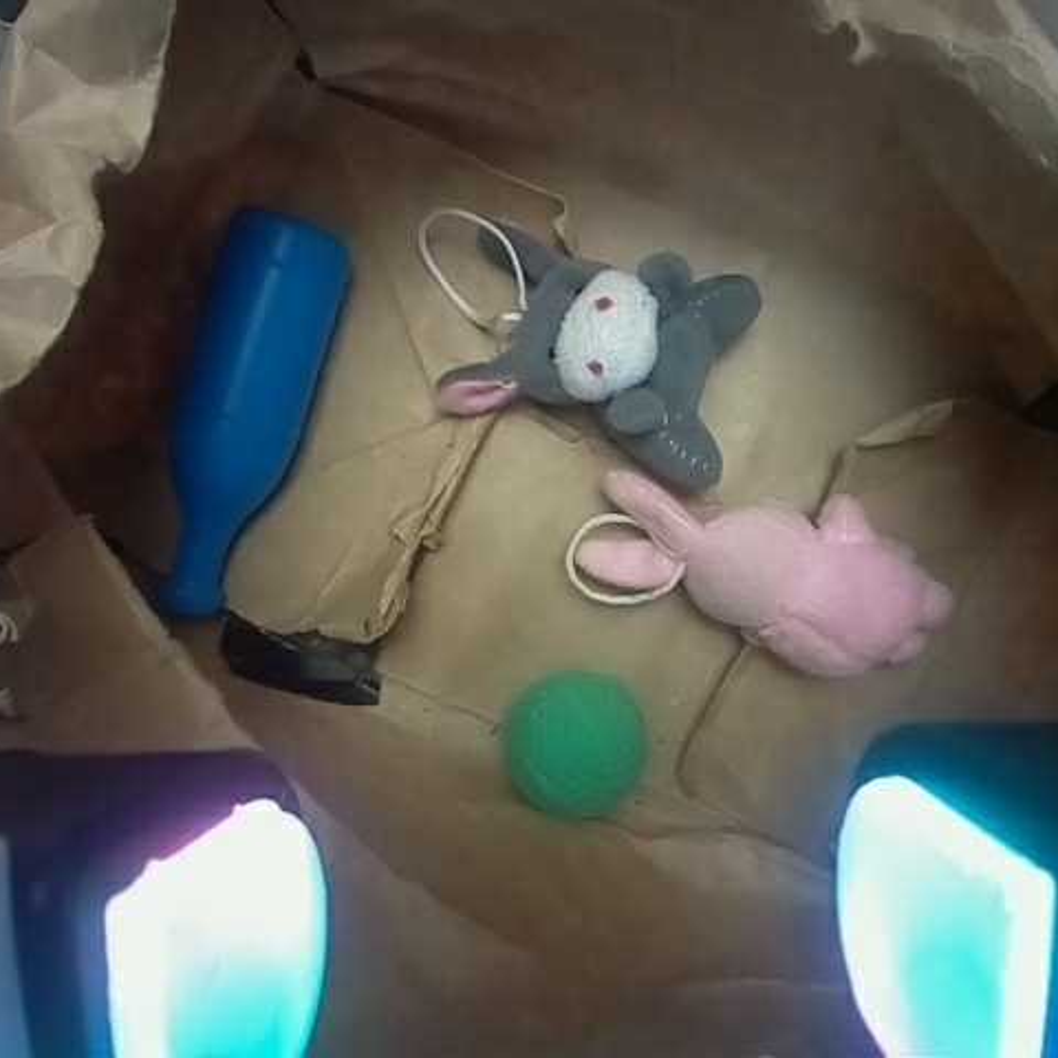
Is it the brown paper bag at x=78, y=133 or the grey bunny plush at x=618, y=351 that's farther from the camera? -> the grey bunny plush
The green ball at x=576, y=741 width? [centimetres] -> 4.0 centimetres
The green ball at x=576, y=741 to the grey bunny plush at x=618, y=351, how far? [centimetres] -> 10.3 centimetres
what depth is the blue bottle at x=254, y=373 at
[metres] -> 0.195 metres
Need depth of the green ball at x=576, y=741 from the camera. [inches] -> 7.7 inches
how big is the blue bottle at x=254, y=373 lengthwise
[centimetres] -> 11.4 centimetres
